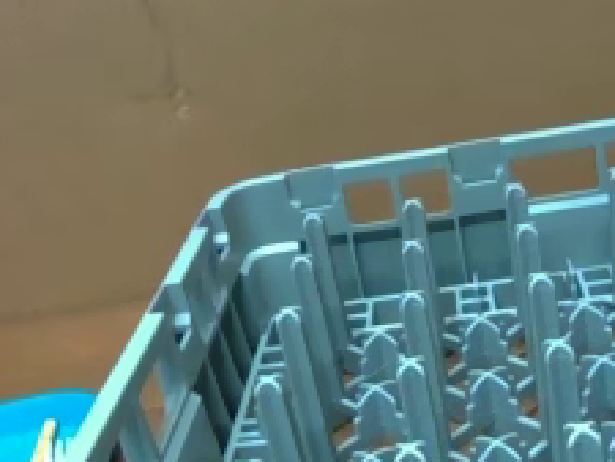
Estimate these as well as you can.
Q1. Check whether the distance from the camera to the spot at pixel (553,97) is below 100 cm.
A1. yes

Q2. Check whether the distance from the camera to the spot at pixel (348,56) is below 90 cm.
A2. yes

Q3. Check whether the distance from the camera to the spot at pixel (605,389) is below 30 cm.
A3. no

Q4. Check whether the distance from the camera to the spot at pixel (225,414) is below 63 cm.
A4. yes

Q5. Check whether the distance from the camera to the spot at pixel (482,395) is below 70 cm.
A5. yes

Q6. Check whether the distance from the camera to the spot at pixel (252,291) is below 24 cm.
A6. no

Q7. Depth of the spot at pixel (77,154) from the viewer? Report lengths in centimeters. Digits only.
A7. 62.4

